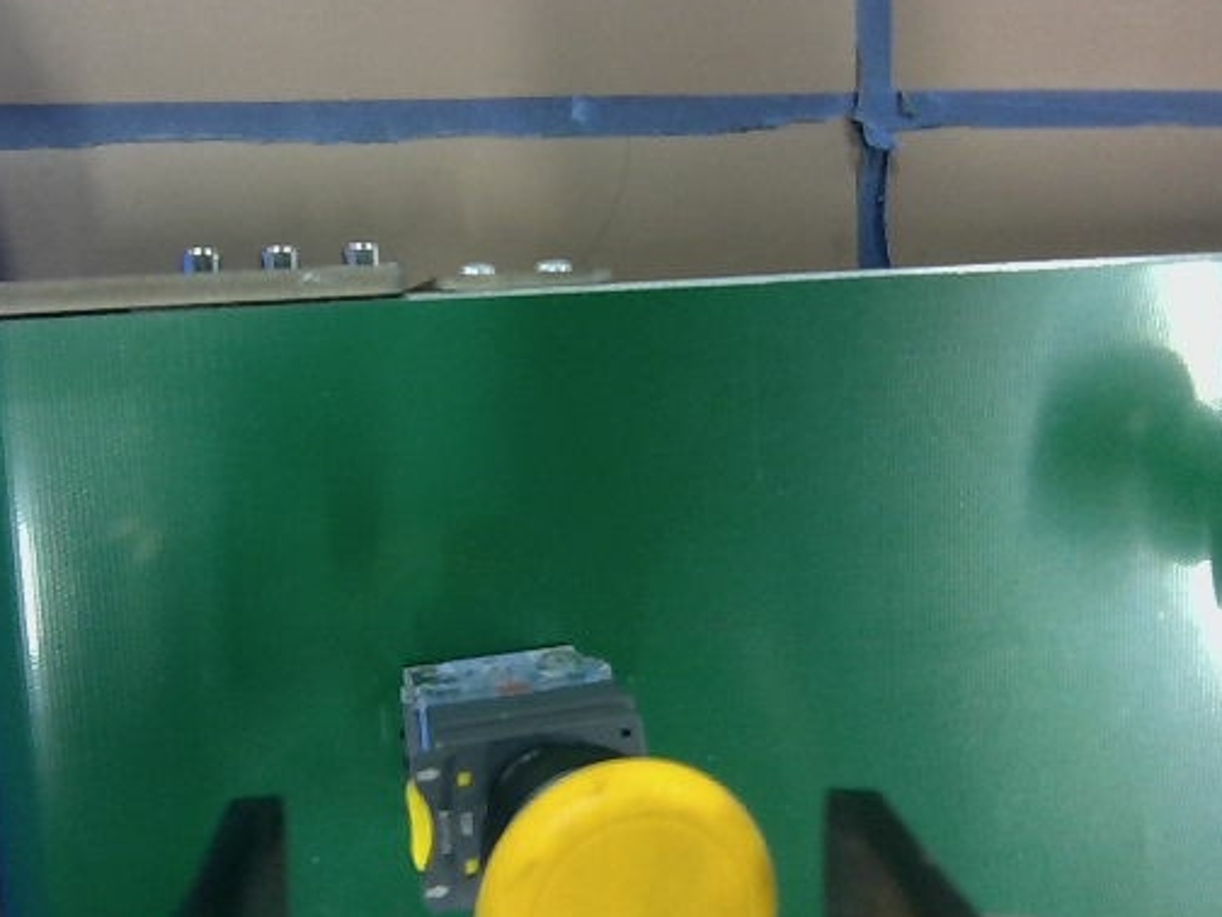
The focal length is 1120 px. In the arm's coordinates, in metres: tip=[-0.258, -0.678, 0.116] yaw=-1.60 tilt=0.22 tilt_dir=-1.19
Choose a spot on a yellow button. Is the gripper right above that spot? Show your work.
Yellow button: at (626, 898)
Going straight down, the gripper lands at: (549, 844)
Error right in the image ≈ 0.004 m
Error up in the image ≈ 0.000 m
Image right, in the arm's axes = (cos(yaw), sin(yaw)) = (cos(-1.60), sin(-1.60)) = (-0.029, -1.000)
Image up, in the arm's axes = (-sin(yaw), cos(yaw)) = (1.000, -0.029)
Move = error right × image right + error up × image up = 0.004 × (-0.029, -1.000) + 0.000 × (1.000, -0.029) = (0.000, -0.004) m
New position = tip + move = (-0.258, -0.678) + (0.000, -0.004) = (-0.258, -0.682) m
Length of the move = √(0.000² + (-0.004)²) = 0.004 m
Lined up (within 0.02 m)? 0.004 < 0.02, so yes
